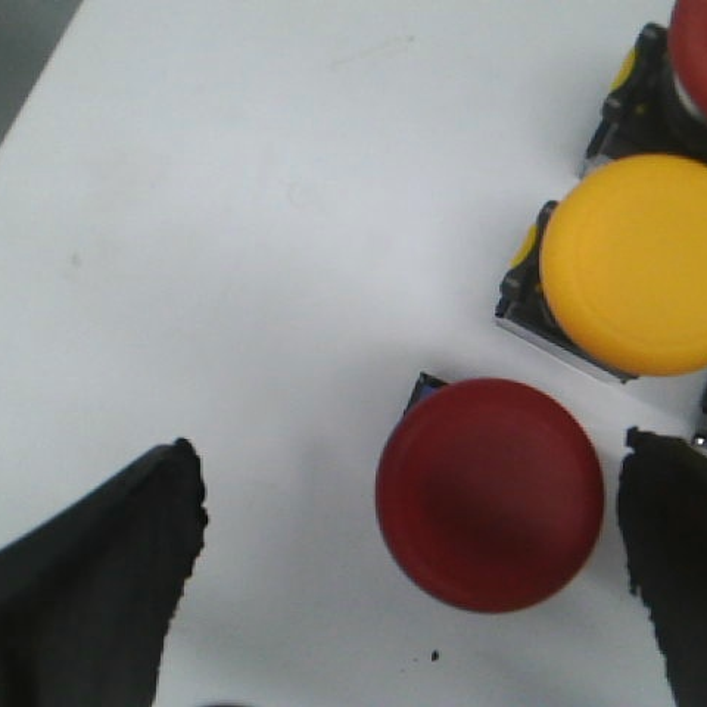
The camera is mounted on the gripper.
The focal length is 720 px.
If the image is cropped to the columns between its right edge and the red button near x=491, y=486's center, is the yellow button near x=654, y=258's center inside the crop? Yes
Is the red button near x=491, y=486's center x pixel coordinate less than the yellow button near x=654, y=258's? Yes
